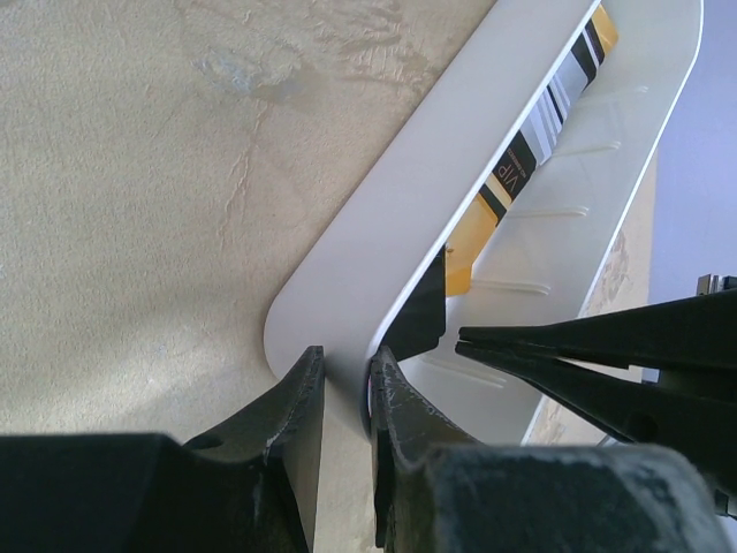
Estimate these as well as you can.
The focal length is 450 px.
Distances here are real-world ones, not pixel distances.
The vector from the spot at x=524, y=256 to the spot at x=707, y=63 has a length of 401 millimeters.
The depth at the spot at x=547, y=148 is 289 millimeters.
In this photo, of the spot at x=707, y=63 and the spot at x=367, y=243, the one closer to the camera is the spot at x=367, y=243.
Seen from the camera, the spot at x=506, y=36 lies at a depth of 219 millimeters.
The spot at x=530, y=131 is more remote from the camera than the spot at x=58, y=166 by 135 millimeters.
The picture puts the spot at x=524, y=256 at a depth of 253 millimeters.
